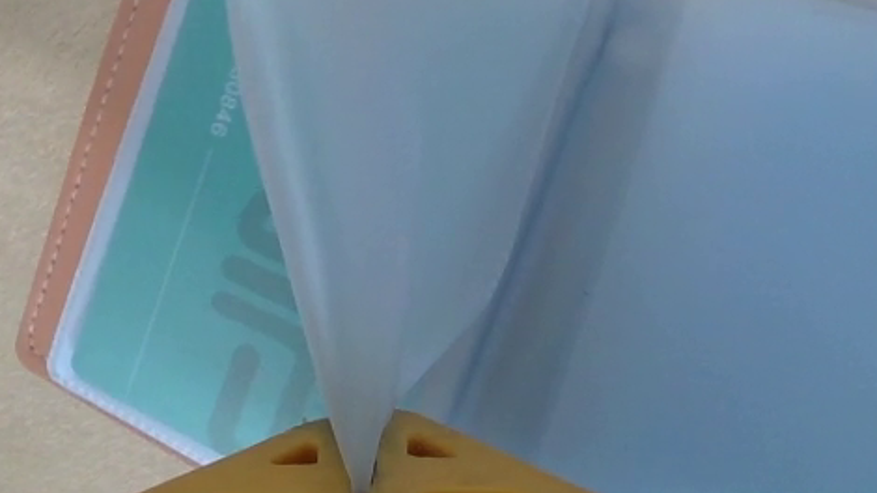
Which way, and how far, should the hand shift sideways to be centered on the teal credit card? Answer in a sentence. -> The lateral move that lines the hand up with the teal credit card is 1.2 in to the left.
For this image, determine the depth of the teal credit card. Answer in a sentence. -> The distance from the camera to the teal credit card is 4.7 in.
